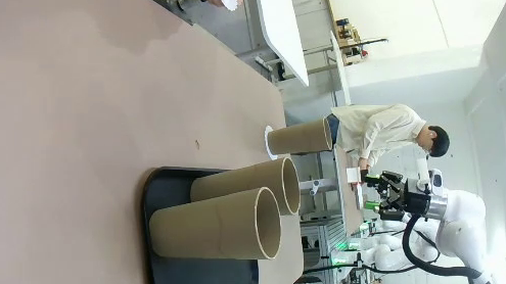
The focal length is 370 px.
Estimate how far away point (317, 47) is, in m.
4.009
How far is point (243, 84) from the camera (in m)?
0.862
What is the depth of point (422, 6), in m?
4.060
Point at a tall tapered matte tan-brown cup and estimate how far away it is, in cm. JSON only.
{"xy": [236, 226], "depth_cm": 41.0}
